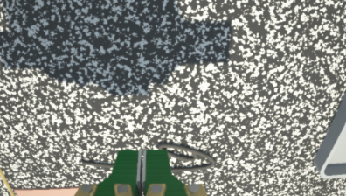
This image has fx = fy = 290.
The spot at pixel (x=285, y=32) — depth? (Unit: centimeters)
About 15.7 cm.
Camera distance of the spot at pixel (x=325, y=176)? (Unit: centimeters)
21.0 cm.
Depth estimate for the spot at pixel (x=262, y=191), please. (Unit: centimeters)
I'd say 23.3 cm.
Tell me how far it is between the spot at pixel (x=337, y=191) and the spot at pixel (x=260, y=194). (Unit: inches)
Around 3.5 in, point to point.
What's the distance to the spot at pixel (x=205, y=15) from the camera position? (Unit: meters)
It's roughly 0.150 m from the lens.
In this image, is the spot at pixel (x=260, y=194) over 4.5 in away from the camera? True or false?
true
